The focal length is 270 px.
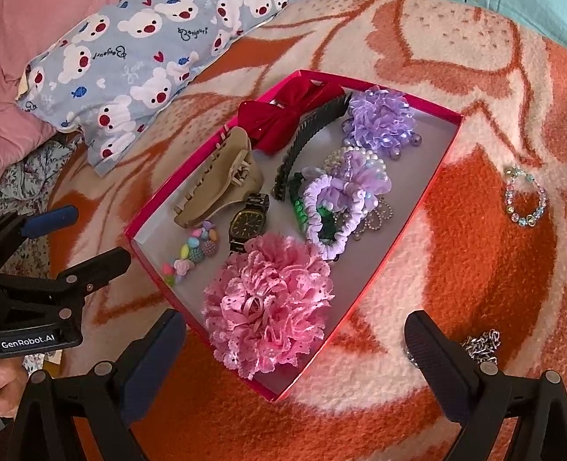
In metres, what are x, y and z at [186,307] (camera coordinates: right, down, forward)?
(-0.079, 0.062, 0.203)

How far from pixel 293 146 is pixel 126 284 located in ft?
0.662

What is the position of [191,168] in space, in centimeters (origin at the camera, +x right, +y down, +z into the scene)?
(-9.8, -6.5, 26.8)

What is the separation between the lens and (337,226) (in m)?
0.186

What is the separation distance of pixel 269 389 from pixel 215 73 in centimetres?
48.1

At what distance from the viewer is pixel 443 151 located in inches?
8.21

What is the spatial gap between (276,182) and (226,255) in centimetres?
7.7

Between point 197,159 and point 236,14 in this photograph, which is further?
point 236,14

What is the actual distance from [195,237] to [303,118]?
16.7cm

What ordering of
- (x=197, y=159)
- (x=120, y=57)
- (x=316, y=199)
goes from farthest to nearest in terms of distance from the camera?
1. (x=120, y=57)
2. (x=197, y=159)
3. (x=316, y=199)

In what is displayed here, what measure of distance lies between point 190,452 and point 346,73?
441 mm

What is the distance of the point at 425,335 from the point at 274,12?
0.627 m

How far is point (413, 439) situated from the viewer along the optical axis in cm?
12.1

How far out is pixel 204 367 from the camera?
0.178m

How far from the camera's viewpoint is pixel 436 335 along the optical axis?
80 mm

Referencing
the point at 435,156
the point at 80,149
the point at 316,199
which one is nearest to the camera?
the point at 316,199

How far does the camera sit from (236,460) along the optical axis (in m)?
0.135

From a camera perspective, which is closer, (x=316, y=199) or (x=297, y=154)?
(x=316, y=199)

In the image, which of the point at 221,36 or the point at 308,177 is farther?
the point at 221,36

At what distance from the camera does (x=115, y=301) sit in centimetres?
20.3

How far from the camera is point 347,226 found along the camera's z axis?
177 millimetres

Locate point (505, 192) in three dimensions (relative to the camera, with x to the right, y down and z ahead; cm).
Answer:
(21.2, -3.7, 19.1)

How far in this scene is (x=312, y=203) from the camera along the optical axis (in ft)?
0.602
